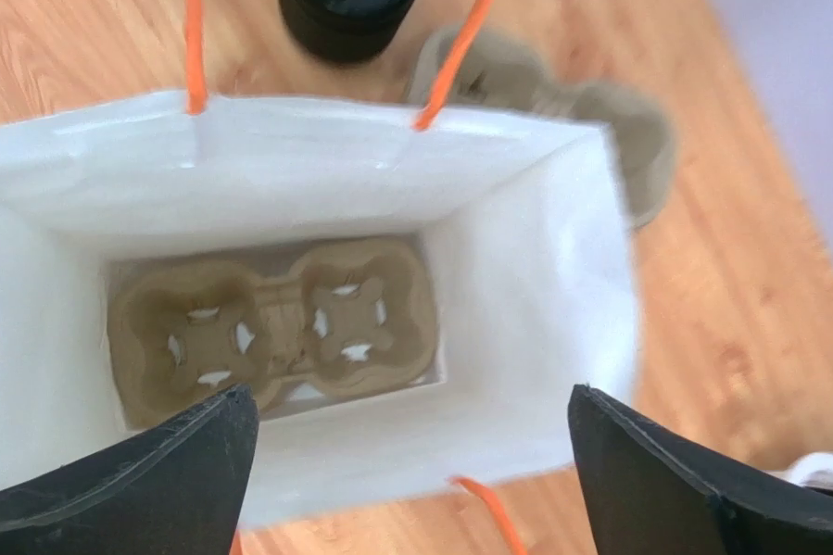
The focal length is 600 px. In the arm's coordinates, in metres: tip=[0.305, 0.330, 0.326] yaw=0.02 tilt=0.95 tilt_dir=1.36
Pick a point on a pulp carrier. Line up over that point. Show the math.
Pulp carrier: pixel (276, 336)
Spot straight below the gripper: (295, 365)
Gap right in the picture ≈ -0.014 m
Gap up in the picture ≈ 0.020 m
Picture right, in the arm's axes = (cos(yaw), sin(yaw)) = (cos(0.02), sin(0.02)) = (1.000, 0.020)
Picture up, in the arm's axes = (-sin(yaw), cos(yaw)) = (-0.020, 1.000)
Move = gap right × picture right + gap up × picture up = -0.014 × (1.000, 0.020) + 0.020 × (-0.020, 1.000) = (-0.014, 0.020) m
Target = tip + move = (0.305, 0.330) + (-0.014, 0.020) = (0.291, 0.350) m
Length of the move = √((-0.014)² + 0.020²) = 0.024 m
Already lined up (within 0.02 m)? 0.024 ≥ 0.02, so no
